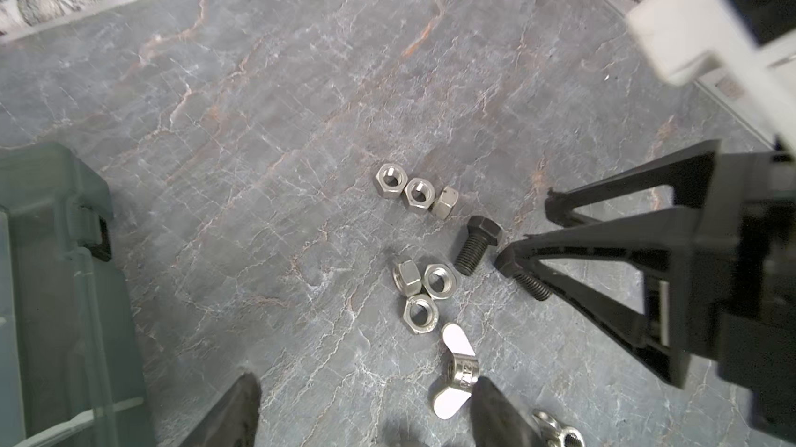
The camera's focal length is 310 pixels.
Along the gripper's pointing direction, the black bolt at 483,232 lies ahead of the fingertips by 5.2 in.
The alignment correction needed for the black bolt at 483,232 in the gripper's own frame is 3.4 in right and 1.1 in down.
